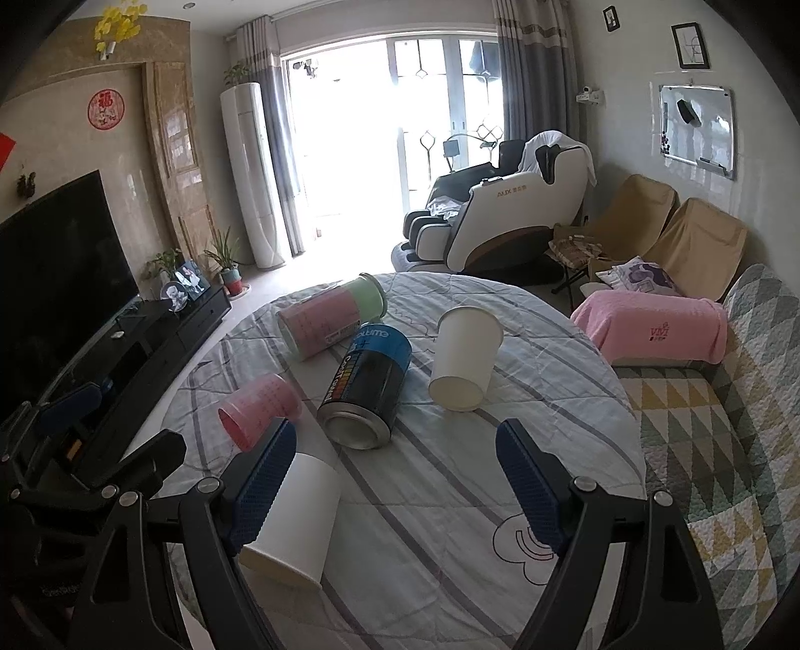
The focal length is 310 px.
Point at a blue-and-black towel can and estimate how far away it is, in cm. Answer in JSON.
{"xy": [356, 414], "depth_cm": 23.3}
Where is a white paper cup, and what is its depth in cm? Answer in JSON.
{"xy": [470, 332], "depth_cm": 29.2}
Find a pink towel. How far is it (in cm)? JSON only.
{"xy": [626, 323], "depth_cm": 65.3}
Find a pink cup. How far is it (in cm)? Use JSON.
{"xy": [248, 411], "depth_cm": 23.4}
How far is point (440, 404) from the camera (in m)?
0.287
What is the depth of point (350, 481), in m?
0.235
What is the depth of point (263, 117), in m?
1.918
